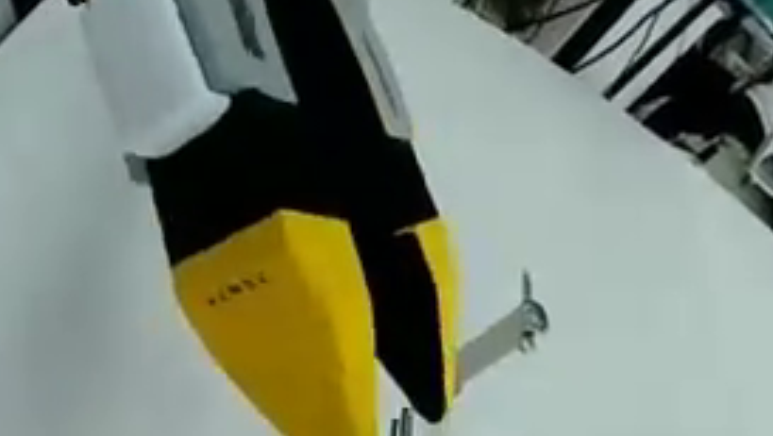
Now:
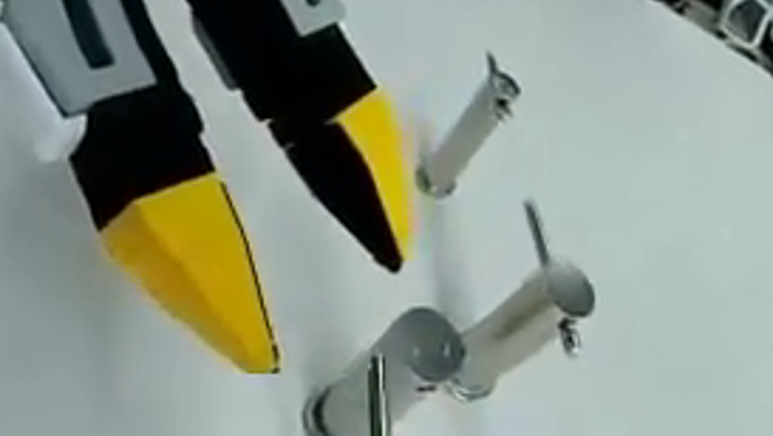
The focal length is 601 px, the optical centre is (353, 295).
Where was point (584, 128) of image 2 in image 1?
[596, 313]
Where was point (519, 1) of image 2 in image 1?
[560, 160]
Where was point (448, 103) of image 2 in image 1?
[469, 278]
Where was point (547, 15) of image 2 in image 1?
[585, 178]
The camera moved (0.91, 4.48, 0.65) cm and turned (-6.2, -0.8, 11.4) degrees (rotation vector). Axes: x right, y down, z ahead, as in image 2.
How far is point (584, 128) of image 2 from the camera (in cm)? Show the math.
Same point in image 1: (596, 313)
Lens distortion: too large to triangulate
Depth by eye ≈ 33.1 cm
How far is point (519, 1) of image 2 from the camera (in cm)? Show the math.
Same point in image 1: (560, 160)
Lens distortion: too large to triangulate
Depth by eye ≈ 39.1 cm
